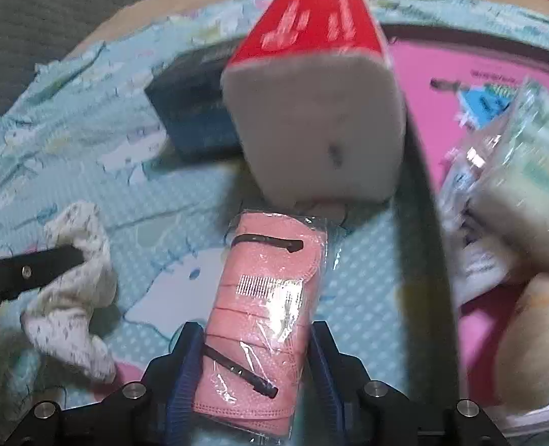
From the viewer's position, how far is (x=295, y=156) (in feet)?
0.50

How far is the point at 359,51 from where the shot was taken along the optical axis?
10.5 centimetres

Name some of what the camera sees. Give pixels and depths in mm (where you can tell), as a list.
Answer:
- dark-rimmed tray (426, 207): 137 mm
- cream plush toy (542, 323)
- dark blue box (198, 121): 205 mm

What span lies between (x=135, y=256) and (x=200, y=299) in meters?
0.06

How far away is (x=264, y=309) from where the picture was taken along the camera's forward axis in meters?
0.11

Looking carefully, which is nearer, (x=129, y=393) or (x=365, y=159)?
(x=129, y=393)

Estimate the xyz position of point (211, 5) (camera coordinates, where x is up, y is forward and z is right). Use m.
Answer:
(0.433, 0.498, -0.116)

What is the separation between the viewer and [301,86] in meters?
0.12

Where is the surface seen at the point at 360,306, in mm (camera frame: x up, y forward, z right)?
(-39, 141, 41)

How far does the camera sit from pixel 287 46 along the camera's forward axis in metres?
0.12

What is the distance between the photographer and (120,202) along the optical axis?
218 mm

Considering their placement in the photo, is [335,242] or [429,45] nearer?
[335,242]

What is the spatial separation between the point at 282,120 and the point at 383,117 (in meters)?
0.04

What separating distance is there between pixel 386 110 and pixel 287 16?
0.08 m

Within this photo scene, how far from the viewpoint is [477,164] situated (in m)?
0.12

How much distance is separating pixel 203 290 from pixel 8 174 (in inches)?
15.01

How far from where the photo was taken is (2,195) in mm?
290

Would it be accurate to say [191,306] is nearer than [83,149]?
Yes
